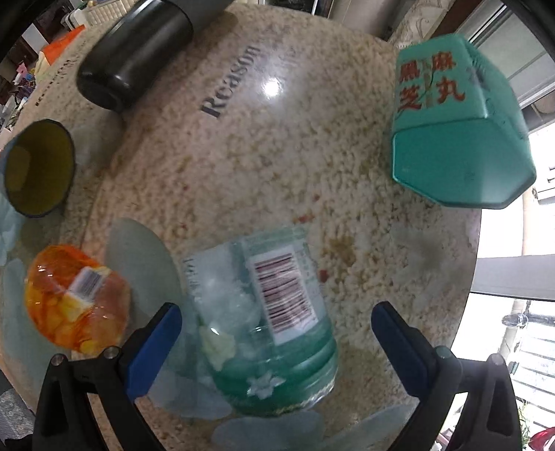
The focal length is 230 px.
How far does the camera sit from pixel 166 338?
0.087 metres

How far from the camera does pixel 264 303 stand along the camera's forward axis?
0.073 metres

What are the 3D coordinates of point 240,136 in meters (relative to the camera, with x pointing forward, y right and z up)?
(0.145, -0.025, 0.061)

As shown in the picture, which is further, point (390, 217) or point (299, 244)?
point (390, 217)

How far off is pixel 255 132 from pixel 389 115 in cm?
11.2

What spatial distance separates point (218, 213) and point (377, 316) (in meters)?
0.109

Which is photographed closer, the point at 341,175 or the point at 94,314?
the point at 94,314

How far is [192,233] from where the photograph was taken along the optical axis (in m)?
0.135

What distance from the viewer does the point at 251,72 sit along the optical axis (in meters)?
0.154

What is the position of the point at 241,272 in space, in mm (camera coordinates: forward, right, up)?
(75, -12, -16)

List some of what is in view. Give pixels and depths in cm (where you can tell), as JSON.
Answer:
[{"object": "barcode label", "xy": [272, 323], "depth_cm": 7.2}, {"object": "granite table", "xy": [275, 164], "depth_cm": 14.4}, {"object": "teal hexagonal box", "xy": [460, 127]}]

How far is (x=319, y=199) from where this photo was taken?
143mm

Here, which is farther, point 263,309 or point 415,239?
point 415,239

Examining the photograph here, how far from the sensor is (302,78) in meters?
0.156

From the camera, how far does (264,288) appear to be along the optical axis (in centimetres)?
7.4

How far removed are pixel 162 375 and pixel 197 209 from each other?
4.77 inches

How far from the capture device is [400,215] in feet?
0.479

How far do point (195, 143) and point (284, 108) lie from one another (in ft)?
0.224
